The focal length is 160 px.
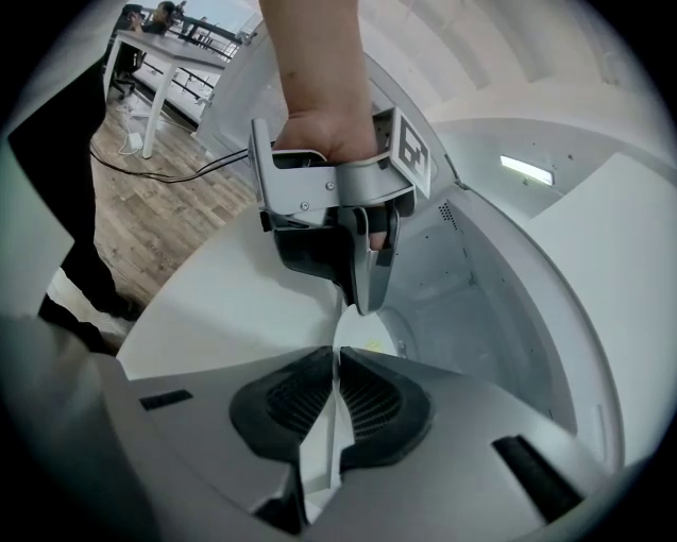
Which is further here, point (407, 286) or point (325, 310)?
point (407, 286)

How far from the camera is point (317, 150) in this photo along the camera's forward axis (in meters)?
0.092

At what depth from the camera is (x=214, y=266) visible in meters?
0.154

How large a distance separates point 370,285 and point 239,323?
0.448ft

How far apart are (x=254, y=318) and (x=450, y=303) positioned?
41.7 centimetres

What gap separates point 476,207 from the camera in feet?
0.490

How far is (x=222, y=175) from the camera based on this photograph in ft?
3.465

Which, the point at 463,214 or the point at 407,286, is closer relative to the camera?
the point at 463,214

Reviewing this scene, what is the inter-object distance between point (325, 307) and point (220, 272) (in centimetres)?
15.4

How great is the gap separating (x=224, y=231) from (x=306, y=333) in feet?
0.559

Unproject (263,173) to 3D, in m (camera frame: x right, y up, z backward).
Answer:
(-0.041, 0.053, -0.076)

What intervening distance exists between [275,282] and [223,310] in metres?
0.077

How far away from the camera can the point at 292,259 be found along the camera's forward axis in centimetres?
15.1

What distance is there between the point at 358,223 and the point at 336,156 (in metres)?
0.051

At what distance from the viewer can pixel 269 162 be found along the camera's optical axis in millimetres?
75

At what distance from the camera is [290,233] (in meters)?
0.140

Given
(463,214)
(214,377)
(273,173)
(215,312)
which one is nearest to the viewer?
(214,377)

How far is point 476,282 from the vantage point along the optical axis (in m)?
0.303

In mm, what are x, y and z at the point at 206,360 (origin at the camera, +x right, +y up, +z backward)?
(-116, -79, -107)

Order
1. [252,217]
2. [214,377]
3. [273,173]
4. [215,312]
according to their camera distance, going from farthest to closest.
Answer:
[252,217]
[215,312]
[273,173]
[214,377]

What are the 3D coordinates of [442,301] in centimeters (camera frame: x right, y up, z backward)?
(26.6, -7.7, -36.6)

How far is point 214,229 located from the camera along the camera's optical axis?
2.791 feet

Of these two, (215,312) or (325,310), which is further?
(325,310)
